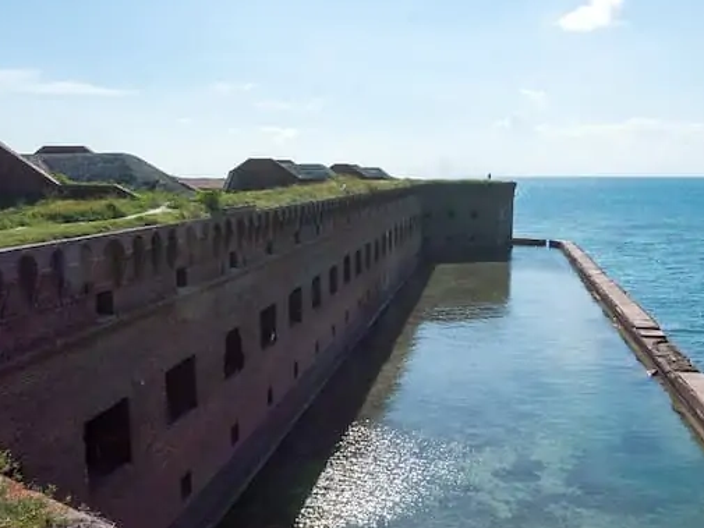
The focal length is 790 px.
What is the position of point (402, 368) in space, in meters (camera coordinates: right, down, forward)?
(1.57, 3.35, 24.73)

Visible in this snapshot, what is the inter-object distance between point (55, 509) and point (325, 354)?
19343 millimetres

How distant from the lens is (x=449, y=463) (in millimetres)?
16751

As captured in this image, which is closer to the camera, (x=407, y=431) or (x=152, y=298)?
(x=152, y=298)

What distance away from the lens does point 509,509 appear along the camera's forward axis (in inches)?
574

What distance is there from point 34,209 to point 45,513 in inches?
456

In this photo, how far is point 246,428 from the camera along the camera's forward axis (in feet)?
53.5

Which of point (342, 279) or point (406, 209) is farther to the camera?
point (406, 209)

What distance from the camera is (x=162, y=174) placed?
88.9 ft

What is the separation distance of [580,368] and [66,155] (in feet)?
60.4

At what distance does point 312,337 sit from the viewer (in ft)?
73.4

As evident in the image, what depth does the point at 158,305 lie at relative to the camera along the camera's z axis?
40.9ft

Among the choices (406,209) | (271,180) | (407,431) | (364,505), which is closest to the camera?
(364,505)

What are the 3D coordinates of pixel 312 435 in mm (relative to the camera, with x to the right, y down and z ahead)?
(-945, 4134, 18606)

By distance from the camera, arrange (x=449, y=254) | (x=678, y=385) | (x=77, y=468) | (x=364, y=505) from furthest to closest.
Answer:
(x=449, y=254), (x=678, y=385), (x=364, y=505), (x=77, y=468)

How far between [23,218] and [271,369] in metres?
6.81

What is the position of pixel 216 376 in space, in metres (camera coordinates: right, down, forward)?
(-2.59, 2.18, 14.85)

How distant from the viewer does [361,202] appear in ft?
99.9

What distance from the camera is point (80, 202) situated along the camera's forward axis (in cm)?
1593

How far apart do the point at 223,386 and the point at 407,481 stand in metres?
4.23

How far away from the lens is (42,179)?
722 inches

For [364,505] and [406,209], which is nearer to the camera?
[364,505]

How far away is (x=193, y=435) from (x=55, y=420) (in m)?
4.07
